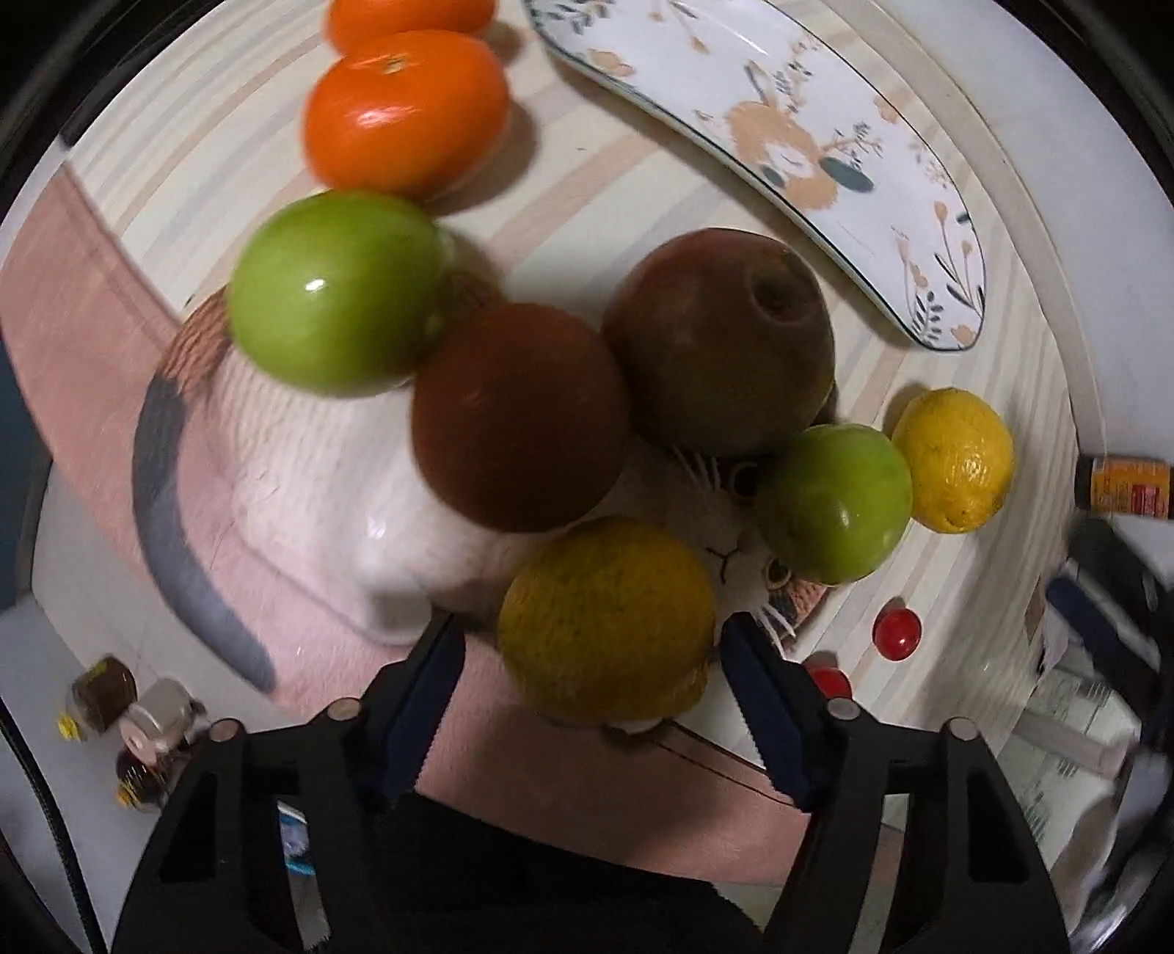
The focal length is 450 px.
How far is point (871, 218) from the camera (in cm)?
13.8
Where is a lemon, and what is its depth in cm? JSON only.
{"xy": [605, 627], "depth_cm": 9.3}
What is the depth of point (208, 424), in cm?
9.2
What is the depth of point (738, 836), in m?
0.159
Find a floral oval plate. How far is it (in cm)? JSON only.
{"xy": [902, 243], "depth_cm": 14.3}
